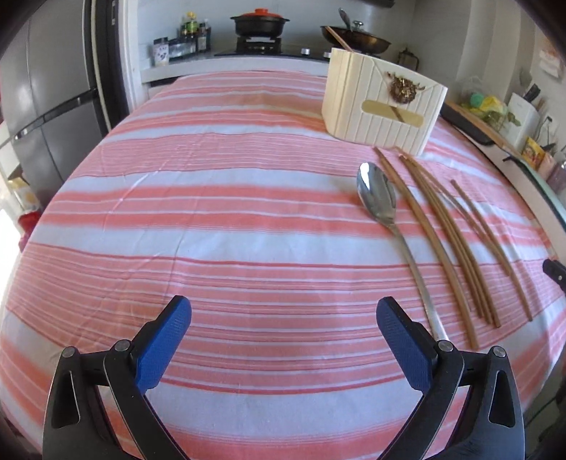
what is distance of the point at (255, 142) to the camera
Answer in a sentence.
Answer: In this image, the depth of the point at (255, 142) is roughly 0.248 m.
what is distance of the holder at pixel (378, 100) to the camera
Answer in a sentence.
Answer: In this image, the depth of the holder at pixel (378, 100) is roughly 0.227 m.
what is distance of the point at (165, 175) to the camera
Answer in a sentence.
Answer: In this image, the depth of the point at (165, 175) is roughly 0.199 m.
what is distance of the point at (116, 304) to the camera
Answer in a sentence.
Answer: In this image, the depth of the point at (116, 304) is roughly 0.111 m.
